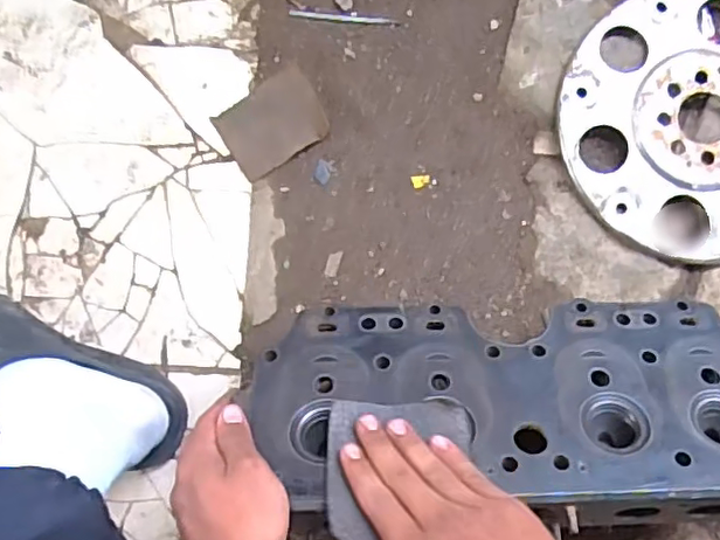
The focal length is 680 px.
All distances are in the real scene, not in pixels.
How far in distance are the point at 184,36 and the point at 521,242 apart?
1.248 ft

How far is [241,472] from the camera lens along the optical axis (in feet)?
1.42

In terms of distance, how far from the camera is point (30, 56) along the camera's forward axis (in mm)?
677

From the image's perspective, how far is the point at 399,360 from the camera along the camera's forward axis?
53.1 centimetres

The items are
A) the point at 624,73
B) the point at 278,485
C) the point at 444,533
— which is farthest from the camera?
the point at 624,73

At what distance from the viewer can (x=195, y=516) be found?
1.430 feet

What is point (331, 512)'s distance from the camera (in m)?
0.43

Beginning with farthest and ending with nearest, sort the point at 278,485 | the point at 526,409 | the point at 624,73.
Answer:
the point at 624,73
the point at 526,409
the point at 278,485

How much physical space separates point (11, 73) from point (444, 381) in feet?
1.65

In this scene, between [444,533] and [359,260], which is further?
[359,260]

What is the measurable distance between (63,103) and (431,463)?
48.9 centimetres

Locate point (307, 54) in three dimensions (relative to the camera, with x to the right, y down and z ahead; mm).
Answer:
(-48, -208, 669)

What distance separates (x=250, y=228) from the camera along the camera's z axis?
65.7cm

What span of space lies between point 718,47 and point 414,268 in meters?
0.36

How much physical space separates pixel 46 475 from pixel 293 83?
0.40m

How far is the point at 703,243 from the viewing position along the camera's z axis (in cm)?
60.6

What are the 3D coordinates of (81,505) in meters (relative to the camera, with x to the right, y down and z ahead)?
(-0.191, 0.163, 0.487)

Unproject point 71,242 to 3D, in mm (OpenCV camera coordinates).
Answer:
(-269, -25, 670)

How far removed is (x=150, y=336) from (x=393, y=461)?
0.31 metres

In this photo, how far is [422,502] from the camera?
421 mm

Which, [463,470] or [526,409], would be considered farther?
[526,409]

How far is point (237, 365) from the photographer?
0.65m

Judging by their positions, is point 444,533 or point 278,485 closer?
point 444,533
